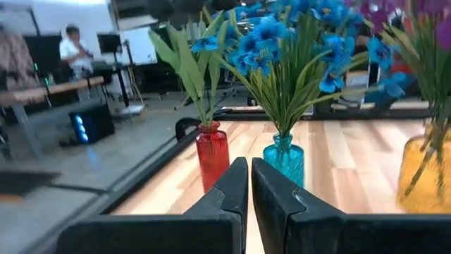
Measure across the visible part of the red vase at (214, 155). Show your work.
True span ≈ 4.8 cm
Endpoints: (199, 158), (228, 153)
Span in pixels = √((228 − 199)² + (158 − 153)²) = 29 px
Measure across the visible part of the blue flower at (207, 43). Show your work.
True span ≈ 3.2 cm
Endpoints: (192, 45), (217, 42)
Span in pixels = √((217 − 192)² + (45 − 42)²) = 25 px
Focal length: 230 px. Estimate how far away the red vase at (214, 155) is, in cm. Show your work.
Distance from the camera = focal length × true span / span in pixels = 230 × 4.8 / 29 = 38.1 cm
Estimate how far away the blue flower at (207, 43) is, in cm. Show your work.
Distance from the camera = focal length × true span / span in pixels = 230 × 3.2 / 25 = 29.4 cm
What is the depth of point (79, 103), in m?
3.398
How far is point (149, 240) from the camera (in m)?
0.036
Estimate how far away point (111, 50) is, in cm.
362.8
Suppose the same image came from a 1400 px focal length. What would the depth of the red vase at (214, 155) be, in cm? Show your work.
Distance from the camera = focal length × true span / span in pixels = 1400 × 4.8 / 29 = 231.7 cm
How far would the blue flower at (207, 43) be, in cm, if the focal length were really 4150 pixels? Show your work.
Distance from the camera = focal length × true span / span in pixels = 4150 × 3.2 / 25 = 531.2 cm
